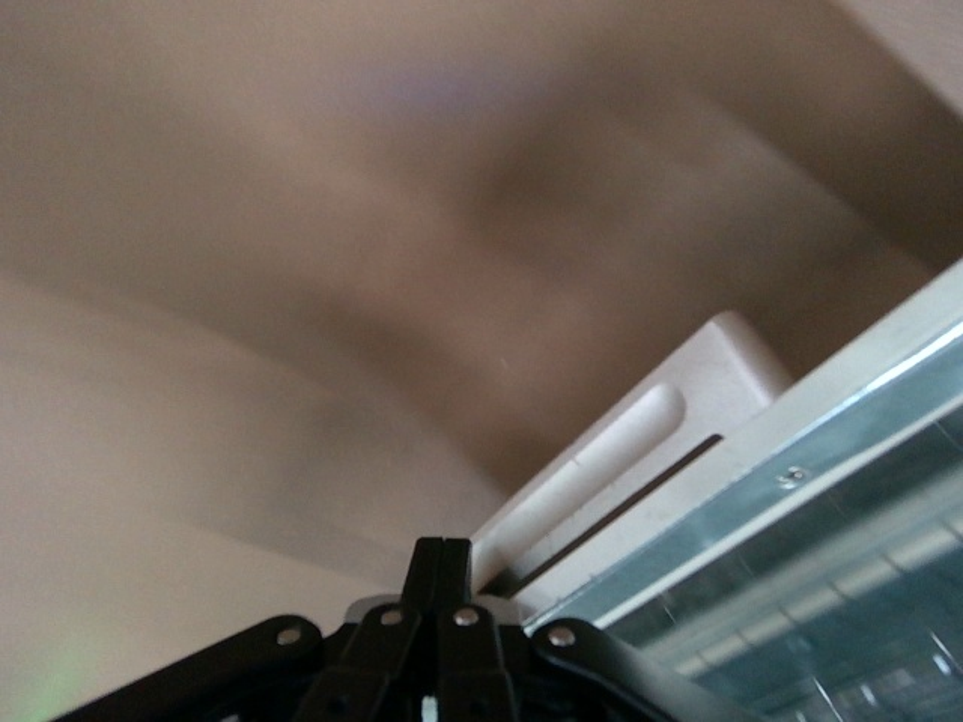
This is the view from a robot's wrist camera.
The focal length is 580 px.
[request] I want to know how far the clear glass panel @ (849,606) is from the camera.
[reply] 19.3 centimetres from the camera.
